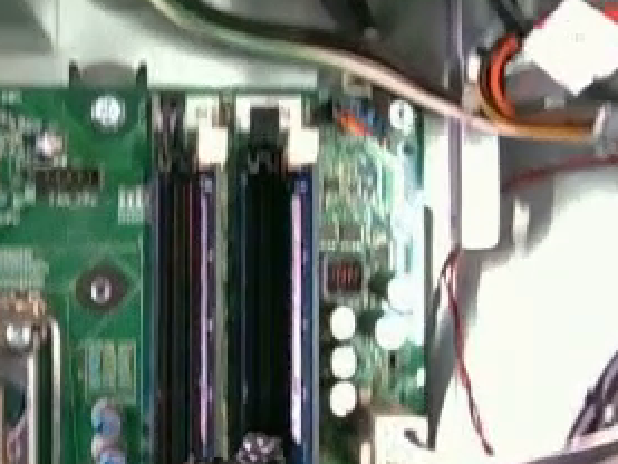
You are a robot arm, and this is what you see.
**What is the true 3D distance from the spot at pixel [527, 293] to the spot at pixel [315, 177] (centimetres)? Just the number.**
8.5

**What is the direct line distance between the spot at pixel [587, 221] and the spot at pixel [36, 152] (centimetres)? Just the number.**
14.9

**How far away does the spot at pixel [168, 268] sit from the point where this was shot (centimetres)? Just the number.**
21.3

**Is the spot at pixel [315, 177] out past 11 centimetres from the camera? (Y/N)**
Y

**Check whether the spot at pixel [36, 152] lies at a greater depth than the spot at pixel [587, 221]. (Y/N)**
N

